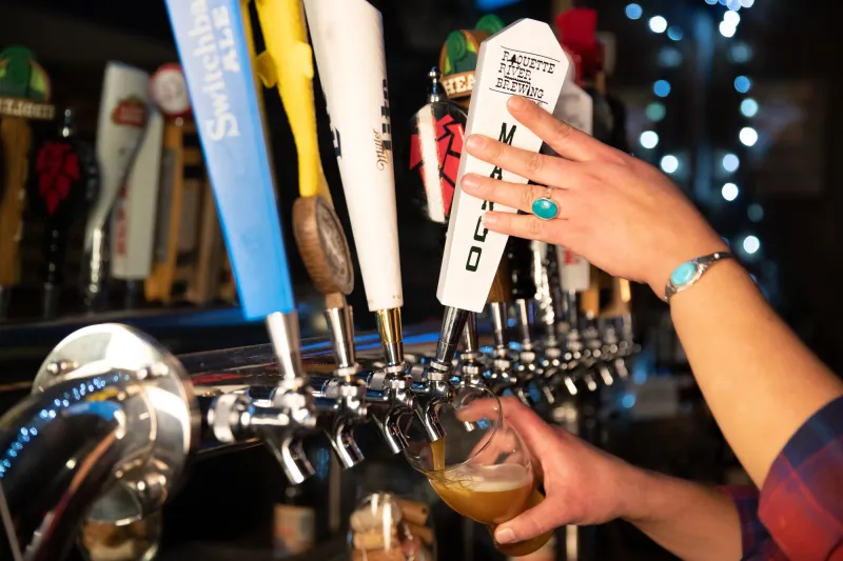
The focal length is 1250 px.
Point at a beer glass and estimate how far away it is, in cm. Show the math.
Pixel: (478, 464)
Opposite edges: (443, 405), (531, 551)
Size in the image = √((531 - 443)² + (551 - 405)²) = 170 px
Physical size ≈ 14.0 cm
Depth = focal length × physical size / size in the image = 1250 × 14.0 / 170 = 102.9 cm
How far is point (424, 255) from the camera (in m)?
1.248
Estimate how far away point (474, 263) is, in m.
0.999
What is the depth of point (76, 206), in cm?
106.3
